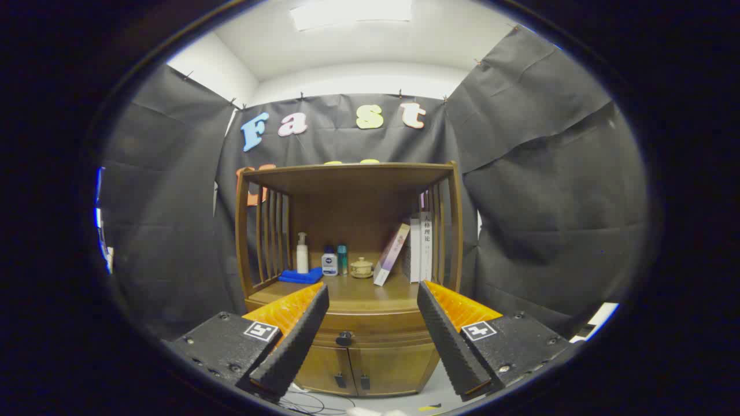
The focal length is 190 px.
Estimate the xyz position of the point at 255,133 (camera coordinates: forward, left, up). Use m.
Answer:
(1.122, 0.949, 0.705)

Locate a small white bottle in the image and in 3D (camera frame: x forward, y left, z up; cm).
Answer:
(329, 263), at (68.7, 17.8, -23.3)

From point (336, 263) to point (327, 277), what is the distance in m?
0.07

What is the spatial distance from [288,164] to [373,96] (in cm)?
98.5

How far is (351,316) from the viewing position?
1.204 ft

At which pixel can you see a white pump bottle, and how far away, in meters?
[302, 253], 0.674 meters

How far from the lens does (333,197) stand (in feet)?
2.48

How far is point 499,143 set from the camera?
0.77 metres

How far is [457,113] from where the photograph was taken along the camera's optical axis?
44.54 inches

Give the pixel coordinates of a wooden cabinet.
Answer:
[347, 370]

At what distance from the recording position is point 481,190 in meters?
0.95

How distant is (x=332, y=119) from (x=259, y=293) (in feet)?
4.47

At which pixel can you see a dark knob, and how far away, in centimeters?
[344, 338], 34.4 centimeters

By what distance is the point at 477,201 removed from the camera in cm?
101.8

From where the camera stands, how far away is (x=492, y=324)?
0.06 meters

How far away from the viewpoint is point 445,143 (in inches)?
48.77

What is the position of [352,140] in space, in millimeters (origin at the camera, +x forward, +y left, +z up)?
(1222, 158, 570)

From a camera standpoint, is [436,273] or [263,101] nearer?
[436,273]

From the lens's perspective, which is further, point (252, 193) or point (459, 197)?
point (252, 193)

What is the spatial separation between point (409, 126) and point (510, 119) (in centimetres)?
78.1

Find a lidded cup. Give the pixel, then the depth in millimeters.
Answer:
(362,267), 655 millimeters

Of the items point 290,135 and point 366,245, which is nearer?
point 366,245

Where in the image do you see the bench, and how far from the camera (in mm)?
[370, 292], 514 mm
